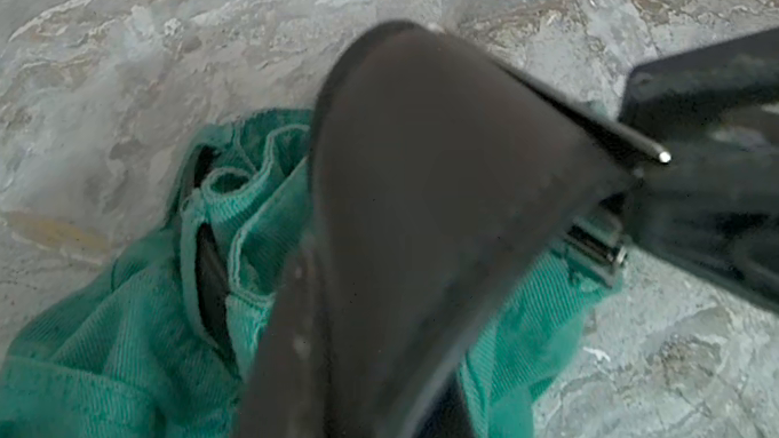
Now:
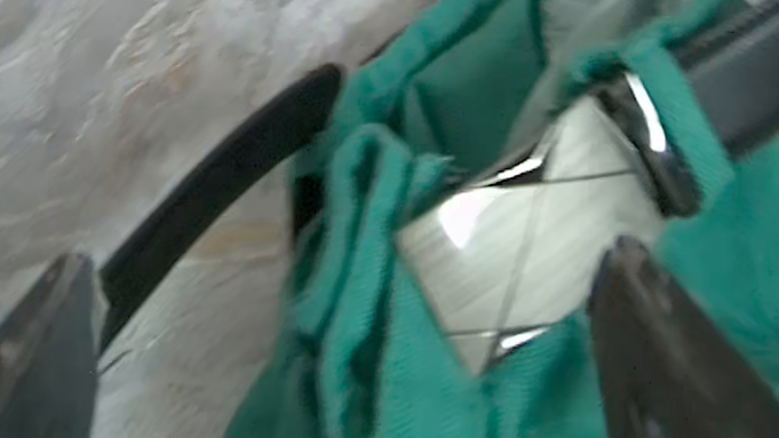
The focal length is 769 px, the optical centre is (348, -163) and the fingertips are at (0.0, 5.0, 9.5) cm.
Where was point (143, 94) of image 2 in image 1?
[38, 73]
